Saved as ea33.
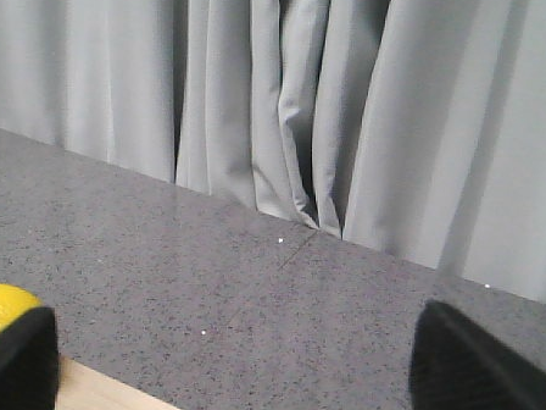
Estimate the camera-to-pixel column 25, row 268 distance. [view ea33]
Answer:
Pixel column 25, row 268 sits about 560 mm away.
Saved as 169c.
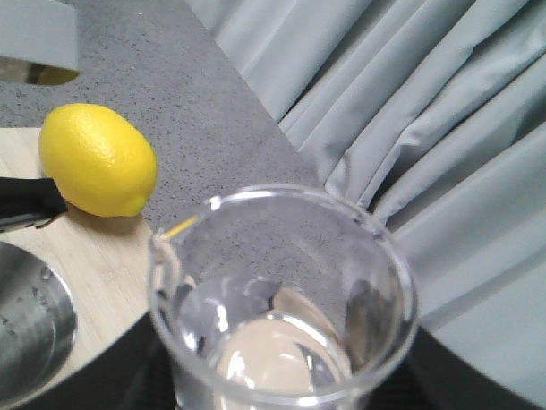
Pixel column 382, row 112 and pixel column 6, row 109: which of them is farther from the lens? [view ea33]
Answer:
Farther: pixel column 6, row 109
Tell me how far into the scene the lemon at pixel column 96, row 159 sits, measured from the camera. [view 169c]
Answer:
Estimated at 272 mm.
